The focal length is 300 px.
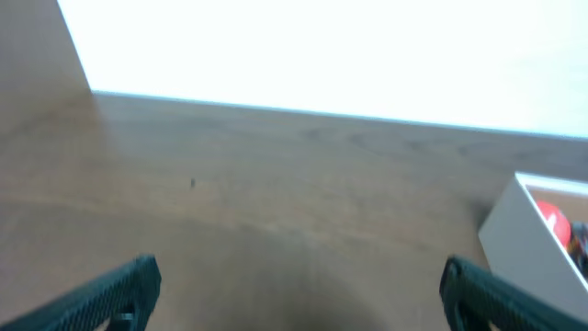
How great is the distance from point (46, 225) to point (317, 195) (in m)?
0.351

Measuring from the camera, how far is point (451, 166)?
0.517 m

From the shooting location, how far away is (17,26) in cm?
51.0

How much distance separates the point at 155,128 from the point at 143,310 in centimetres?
53.9

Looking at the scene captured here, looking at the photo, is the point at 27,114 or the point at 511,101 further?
the point at 511,101

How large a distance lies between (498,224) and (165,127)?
0.555 meters

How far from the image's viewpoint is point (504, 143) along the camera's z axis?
1.926 ft

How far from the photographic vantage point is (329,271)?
1.110 feet

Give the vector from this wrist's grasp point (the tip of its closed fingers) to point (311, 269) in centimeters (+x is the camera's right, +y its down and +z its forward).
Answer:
(1.9, 8.4, 24.4)

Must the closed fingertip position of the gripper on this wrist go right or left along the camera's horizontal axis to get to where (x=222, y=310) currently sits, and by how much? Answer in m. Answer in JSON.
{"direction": "left", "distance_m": 0.072}

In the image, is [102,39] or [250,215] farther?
[102,39]

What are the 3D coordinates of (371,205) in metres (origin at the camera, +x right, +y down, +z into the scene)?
(0.108, 0.057, 0.428)

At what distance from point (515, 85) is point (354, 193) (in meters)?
0.413

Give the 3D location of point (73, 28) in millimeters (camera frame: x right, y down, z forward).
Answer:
(-455, -280, 601)

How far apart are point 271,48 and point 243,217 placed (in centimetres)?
35.1

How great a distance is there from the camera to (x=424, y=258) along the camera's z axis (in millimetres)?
359

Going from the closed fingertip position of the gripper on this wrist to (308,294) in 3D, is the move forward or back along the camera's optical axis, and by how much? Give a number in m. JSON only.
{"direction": "forward", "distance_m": 0.219}

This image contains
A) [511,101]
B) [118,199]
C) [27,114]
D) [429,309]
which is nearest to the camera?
[429,309]

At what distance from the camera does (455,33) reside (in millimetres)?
531

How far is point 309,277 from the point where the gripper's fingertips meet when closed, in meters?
0.253

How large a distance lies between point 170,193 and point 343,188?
25.3 centimetres

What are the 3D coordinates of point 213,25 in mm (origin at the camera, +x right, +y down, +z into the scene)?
(-158, -269, 568)

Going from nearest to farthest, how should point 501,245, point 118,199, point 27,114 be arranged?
1. point 501,245
2. point 118,199
3. point 27,114

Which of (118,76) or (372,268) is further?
(118,76)

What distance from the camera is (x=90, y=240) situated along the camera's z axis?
1.159 feet

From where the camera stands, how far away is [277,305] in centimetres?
30.4

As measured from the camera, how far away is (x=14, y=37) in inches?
19.98
